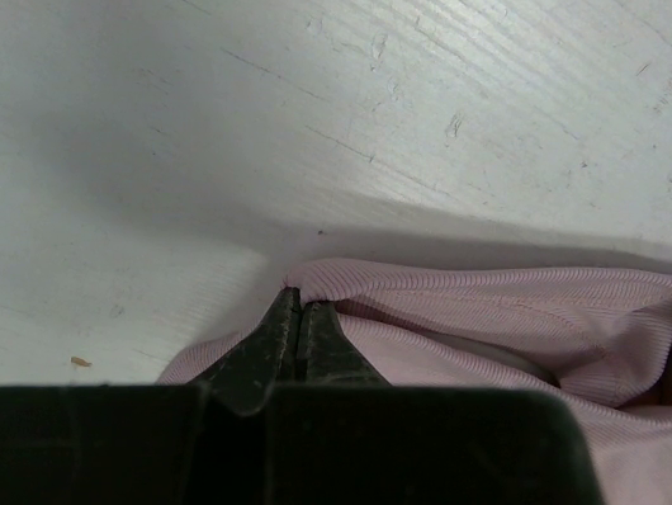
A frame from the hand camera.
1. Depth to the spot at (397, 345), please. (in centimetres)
Looks like 17.5 centimetres.
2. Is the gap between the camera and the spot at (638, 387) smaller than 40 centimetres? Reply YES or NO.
YES
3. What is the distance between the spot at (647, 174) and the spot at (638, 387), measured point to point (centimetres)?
It comes to 8.4 centimetres.
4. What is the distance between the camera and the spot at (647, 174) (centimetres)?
16.2 centimetres from the camera.
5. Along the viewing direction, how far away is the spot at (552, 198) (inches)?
I'd estimate 6.4 inches.
